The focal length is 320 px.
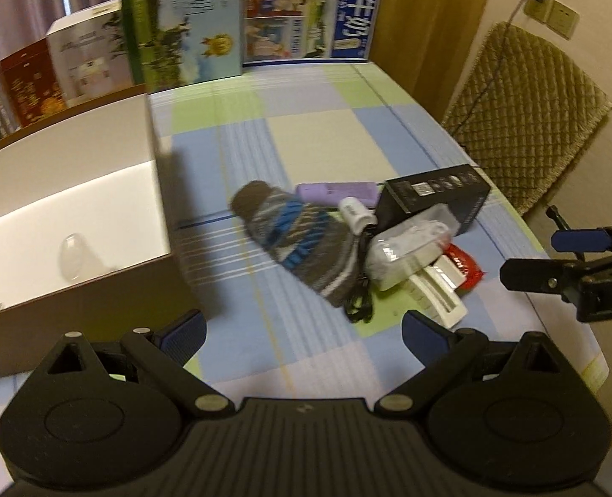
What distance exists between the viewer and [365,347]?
27.6 cm

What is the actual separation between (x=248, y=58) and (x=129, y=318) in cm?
53.8

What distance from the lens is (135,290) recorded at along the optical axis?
0.186 m

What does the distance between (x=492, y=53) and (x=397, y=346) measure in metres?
0.872

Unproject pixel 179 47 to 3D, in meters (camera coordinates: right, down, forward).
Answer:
(-0.217, -0.342, 0.425)

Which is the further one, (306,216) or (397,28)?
(397,28)

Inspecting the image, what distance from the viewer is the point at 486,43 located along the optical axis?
25.70 inches

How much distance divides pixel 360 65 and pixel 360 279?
53.3 cm

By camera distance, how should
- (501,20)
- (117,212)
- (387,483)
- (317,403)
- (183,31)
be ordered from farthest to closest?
(501,20), (183,31), (117,212), (317,403), (387,483)

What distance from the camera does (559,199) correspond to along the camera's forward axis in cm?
68.6

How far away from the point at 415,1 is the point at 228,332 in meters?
0.860

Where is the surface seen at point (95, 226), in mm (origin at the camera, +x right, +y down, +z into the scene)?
(-251, -23, 314)

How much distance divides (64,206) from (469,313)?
511mm

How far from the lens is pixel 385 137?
1.499ft

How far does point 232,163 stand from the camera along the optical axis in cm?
39.3

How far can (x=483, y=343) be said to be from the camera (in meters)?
0.084

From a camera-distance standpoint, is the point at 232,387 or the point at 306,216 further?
the point at 306,216

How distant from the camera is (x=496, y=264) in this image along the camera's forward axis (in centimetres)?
34.2

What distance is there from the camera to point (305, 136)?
0.436 meters

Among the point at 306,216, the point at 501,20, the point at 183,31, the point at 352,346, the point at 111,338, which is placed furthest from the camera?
the point at 501,20

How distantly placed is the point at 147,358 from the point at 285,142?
15.46 inches

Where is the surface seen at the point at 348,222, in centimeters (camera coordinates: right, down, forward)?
(4.5, -2.7, 32.8)

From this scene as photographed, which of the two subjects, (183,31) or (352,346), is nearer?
(352,346)
